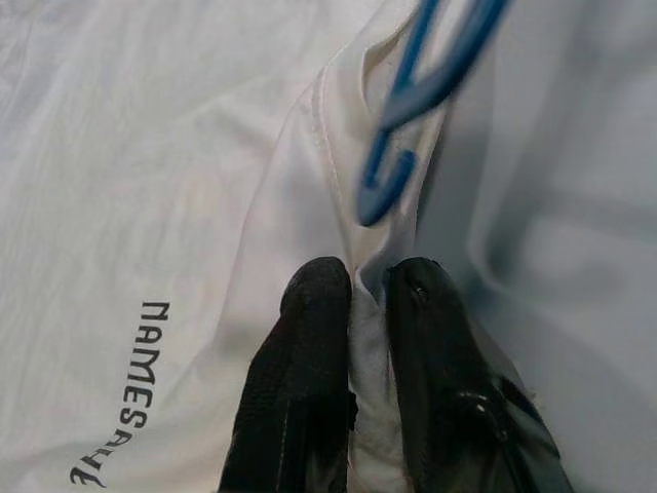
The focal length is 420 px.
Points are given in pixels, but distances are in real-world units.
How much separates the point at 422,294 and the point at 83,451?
183mm

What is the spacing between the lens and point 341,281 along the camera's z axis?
8.2 centimetres

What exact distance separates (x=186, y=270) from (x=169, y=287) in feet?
0.038

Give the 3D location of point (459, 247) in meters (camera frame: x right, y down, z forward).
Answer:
(0.037, 0.000, 0.118)

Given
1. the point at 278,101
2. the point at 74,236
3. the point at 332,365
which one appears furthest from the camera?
the point at 74,236

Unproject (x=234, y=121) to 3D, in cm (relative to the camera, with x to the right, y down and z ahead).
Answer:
(-4.4, -5.8, 19.0)

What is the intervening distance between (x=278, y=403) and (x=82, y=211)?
237mm

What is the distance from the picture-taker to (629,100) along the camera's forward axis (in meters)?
0.106

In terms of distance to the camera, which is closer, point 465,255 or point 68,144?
point 465,255

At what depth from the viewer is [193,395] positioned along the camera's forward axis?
0.509 feet

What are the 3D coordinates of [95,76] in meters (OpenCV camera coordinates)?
(-0.163, -0.119, 0.286)

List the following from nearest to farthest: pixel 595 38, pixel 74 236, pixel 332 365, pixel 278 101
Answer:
pixel 332 365 → pixel 595 38 → pixel 278 101 → pixel 74 236

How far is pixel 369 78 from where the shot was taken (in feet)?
0.433

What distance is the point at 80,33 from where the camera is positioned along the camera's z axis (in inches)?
12.41

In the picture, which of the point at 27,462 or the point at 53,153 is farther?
the point at 53,153

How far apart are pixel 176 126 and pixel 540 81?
17.2 centimetres

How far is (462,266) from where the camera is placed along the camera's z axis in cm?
11.6

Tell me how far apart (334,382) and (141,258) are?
16.9 centimetres

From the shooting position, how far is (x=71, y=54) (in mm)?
314

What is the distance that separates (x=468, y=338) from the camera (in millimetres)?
64

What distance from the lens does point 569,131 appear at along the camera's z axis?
4.42 inches

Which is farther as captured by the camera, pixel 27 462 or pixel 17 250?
pixel 17 250

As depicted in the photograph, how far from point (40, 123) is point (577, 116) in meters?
0.354
